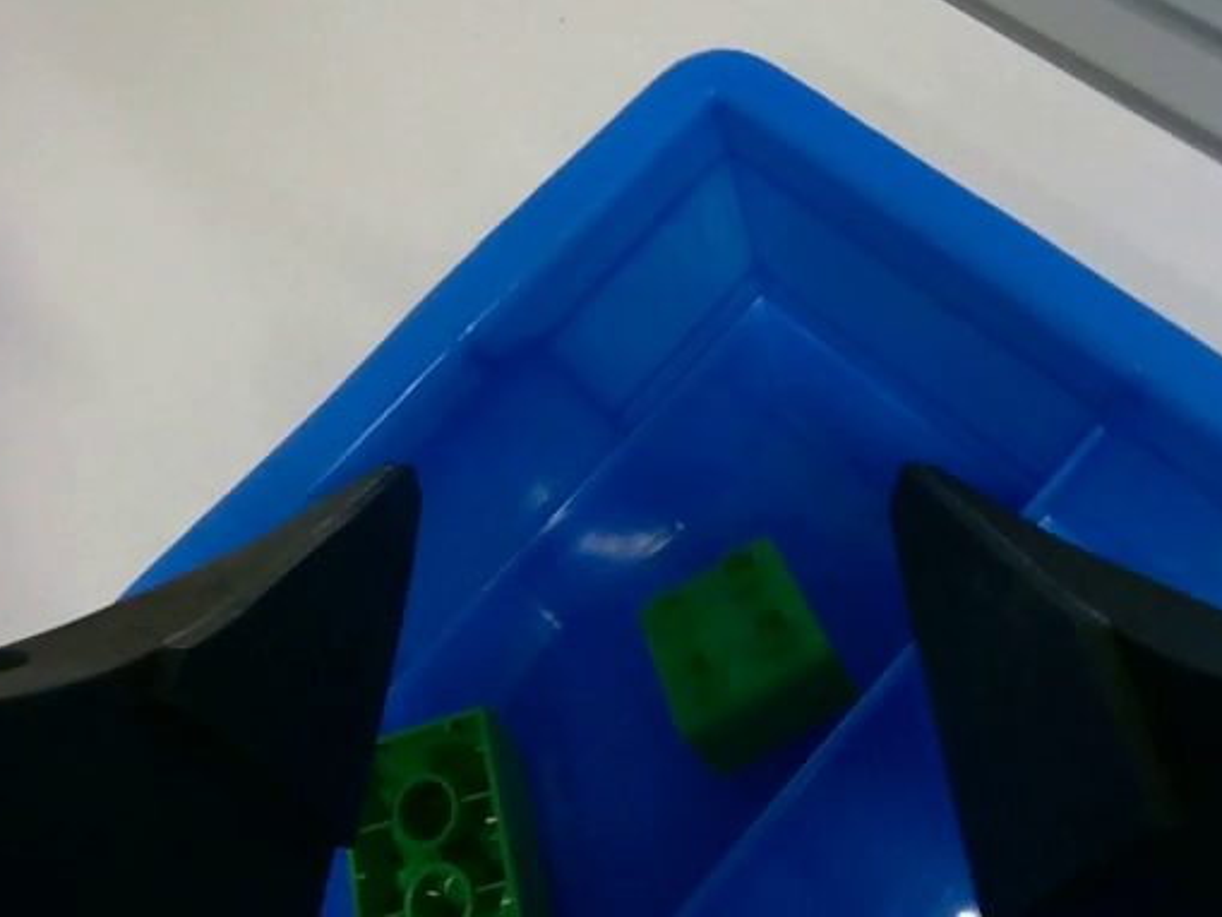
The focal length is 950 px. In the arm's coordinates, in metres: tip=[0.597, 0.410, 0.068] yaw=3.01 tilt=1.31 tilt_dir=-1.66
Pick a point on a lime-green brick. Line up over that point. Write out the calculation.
Lime-green brick: pixel (752, 675)
Going straight down, the gripper lands at: (695, 557)
Offset right in the image ≈ 0.011 m
Offset up in the image ≈ -0.024 m
Image right, in the arm's axes = (cos(yaw), sin(yaw)) = (cos(3.01), sin(3.01)) = (-0.991, 0.131)
Image up, in the arm's axes = (-sin(yaw), cos(yaw)) = (-0.131, -0.991)
Move = offset right · image right + offset up · image up = 0.011 · (-0.991, 0.131) + (-0.024) · (-0.131, -0.991) = (-0.008, 0.025) m
New position = tip + move = (0.597, 0.410) + (-0.008, 0.025) = (0.589, 0.435) m
Distance to move = √((-0.008)² + 0.025²) = 0.026 m
Lined up before moving (within 0.02 m)? 0.026 ≥ 0.02, so no
